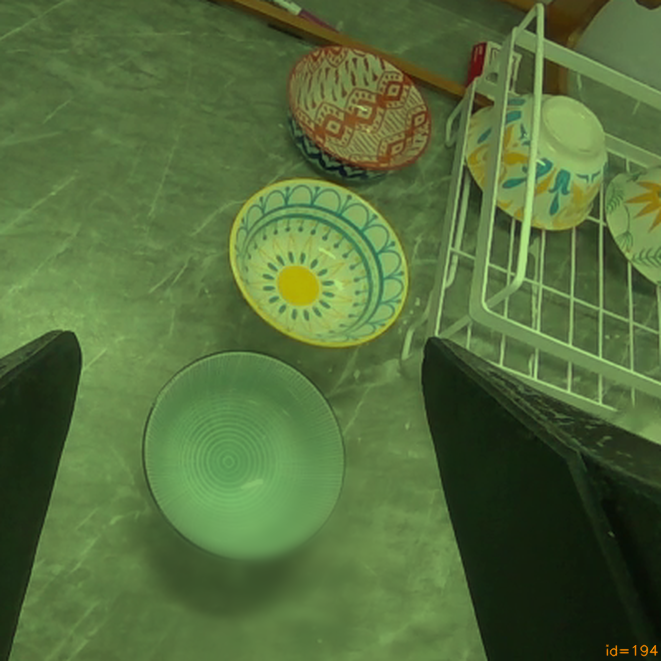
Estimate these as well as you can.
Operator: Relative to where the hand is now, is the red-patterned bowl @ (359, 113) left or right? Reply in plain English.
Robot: Right!
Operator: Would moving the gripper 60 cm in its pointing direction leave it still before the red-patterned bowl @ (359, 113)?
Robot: no
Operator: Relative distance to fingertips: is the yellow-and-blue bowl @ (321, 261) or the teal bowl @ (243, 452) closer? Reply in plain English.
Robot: Go with the teal bowl.
